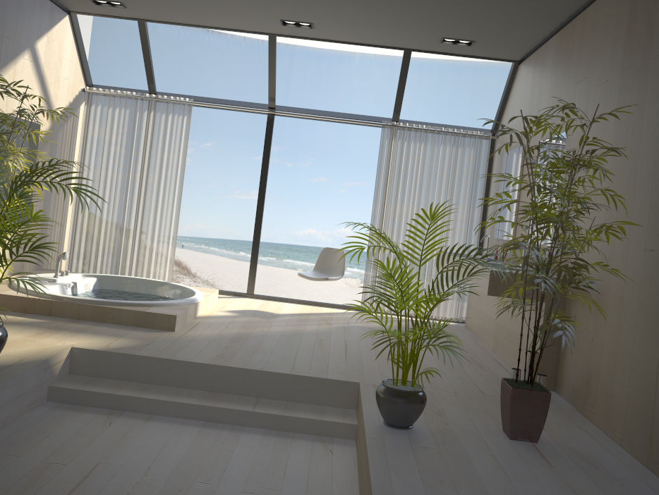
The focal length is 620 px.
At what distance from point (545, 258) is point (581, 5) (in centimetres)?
232

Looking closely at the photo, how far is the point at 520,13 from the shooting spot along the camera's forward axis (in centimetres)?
480

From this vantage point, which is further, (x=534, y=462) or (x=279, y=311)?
(x=279, y=311)

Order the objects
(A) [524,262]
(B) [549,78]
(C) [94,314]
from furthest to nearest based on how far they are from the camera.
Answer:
(B) [549,78], (C) [94,314], (A) [524,262]

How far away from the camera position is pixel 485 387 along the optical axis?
423 cm

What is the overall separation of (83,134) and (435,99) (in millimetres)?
11684

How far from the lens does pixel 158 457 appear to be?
3138mm

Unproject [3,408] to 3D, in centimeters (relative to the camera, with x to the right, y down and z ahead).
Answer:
(-166, 82, 323)

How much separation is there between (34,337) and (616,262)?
3.63 metres

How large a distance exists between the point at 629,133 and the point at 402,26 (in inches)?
99.3

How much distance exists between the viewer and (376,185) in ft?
22.3

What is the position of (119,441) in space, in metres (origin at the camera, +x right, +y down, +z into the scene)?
(-1.08, 1.00, 3.27)

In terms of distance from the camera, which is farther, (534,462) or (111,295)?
(111,295)

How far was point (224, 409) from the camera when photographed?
3.71 meters

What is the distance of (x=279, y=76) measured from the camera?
1689cm

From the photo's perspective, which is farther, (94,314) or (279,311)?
(279,311)

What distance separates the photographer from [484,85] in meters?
16.4

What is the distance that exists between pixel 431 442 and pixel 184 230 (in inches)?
564

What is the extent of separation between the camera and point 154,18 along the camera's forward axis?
20.0ft

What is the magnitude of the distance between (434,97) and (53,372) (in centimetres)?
1451

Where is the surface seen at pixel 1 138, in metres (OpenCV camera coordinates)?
(-2.22, -0.74, 4.19)

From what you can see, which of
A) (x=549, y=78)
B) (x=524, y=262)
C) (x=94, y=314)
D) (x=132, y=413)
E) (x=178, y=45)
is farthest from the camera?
(x=178, y=45)

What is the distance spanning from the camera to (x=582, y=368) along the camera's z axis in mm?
3920
